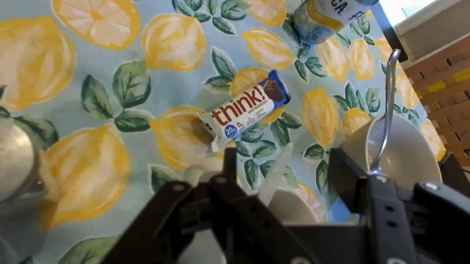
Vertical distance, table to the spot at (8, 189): 100 mm
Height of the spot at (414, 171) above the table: 35 mm
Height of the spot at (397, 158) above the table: 24 mm
